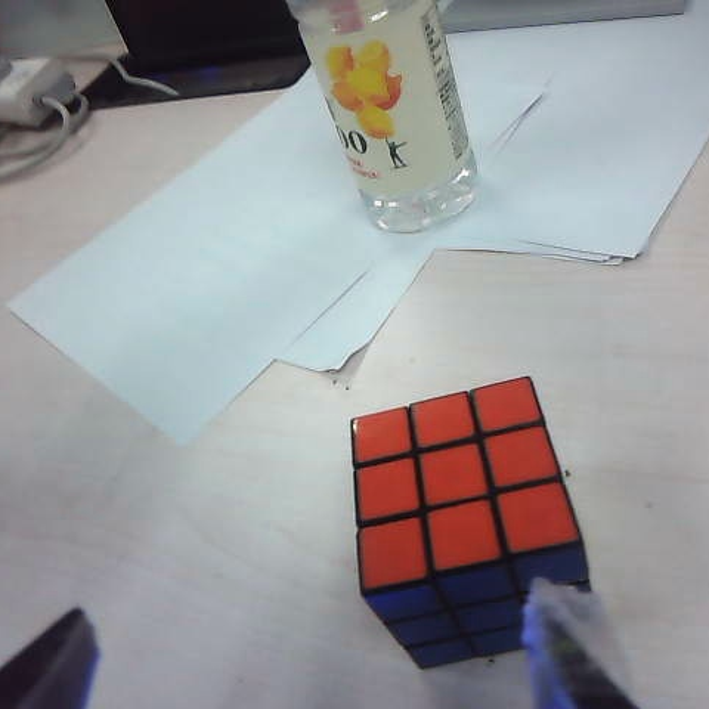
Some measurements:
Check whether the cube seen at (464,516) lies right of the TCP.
yes

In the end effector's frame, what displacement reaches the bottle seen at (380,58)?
right by 7mm, then up by 38mm, then forward by 252mm

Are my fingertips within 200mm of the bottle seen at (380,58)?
no

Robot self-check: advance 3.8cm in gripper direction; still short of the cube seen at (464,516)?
yes

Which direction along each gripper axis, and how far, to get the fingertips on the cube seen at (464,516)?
right by 31mm, then down by 46mm, then forward by 65mm

